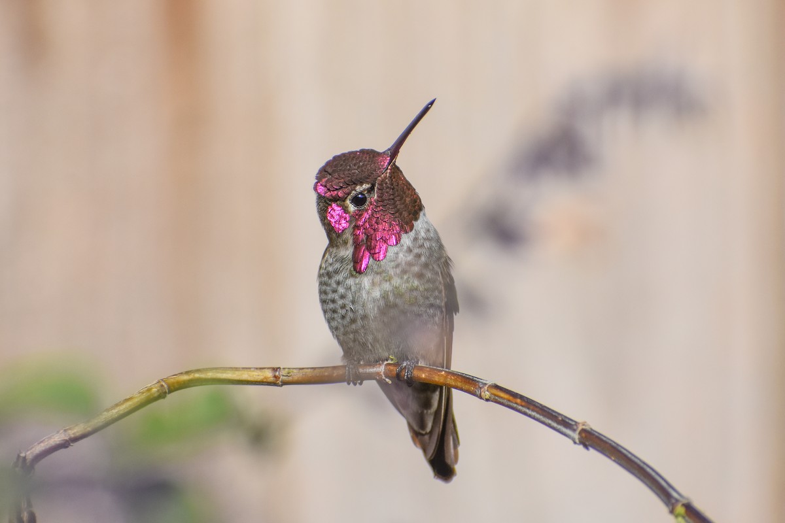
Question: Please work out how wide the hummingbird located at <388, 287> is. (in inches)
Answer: 1.2

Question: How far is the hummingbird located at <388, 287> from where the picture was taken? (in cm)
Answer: 26.1

